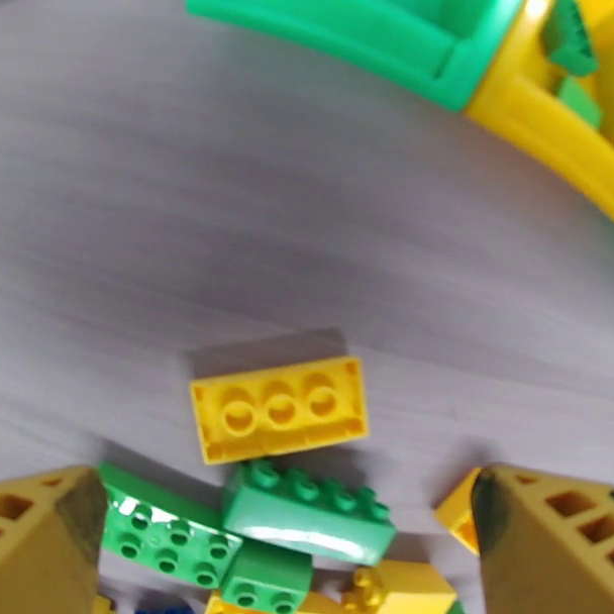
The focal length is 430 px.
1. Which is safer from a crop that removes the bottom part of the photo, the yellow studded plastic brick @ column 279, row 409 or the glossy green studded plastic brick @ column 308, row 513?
the yellow studded plastic brick
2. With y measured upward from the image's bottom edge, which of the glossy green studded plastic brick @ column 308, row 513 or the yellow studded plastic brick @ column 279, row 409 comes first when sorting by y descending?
the yellow studded plastic brick
